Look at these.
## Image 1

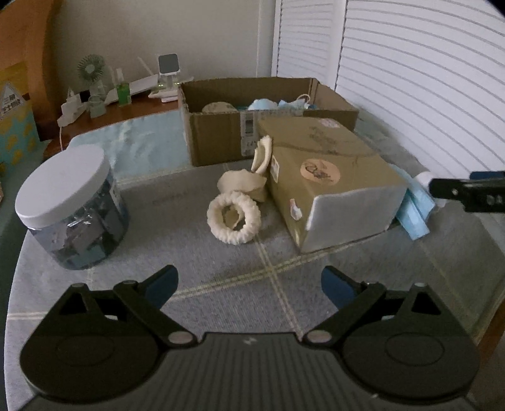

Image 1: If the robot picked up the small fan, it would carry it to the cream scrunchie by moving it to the right in the frame.
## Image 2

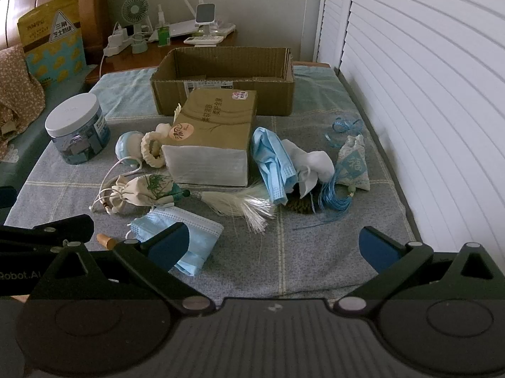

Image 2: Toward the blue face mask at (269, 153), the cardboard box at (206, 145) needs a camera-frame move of 6.6 centimeters right, 0.8 centimeters down and 1.3 centimeters forward.
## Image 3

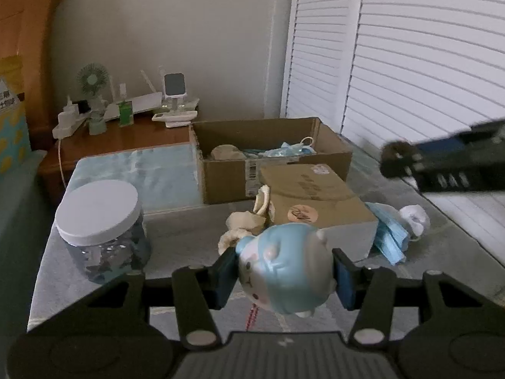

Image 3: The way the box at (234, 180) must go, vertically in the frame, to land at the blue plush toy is down.
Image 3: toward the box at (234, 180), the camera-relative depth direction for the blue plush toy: farther
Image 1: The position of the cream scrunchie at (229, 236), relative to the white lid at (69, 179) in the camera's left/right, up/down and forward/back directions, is 12.3 centimeters right, 4.4 centimeters down and 4.3 centimeters forward.
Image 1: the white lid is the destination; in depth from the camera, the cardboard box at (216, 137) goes closer
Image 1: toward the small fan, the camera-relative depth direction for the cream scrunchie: farther
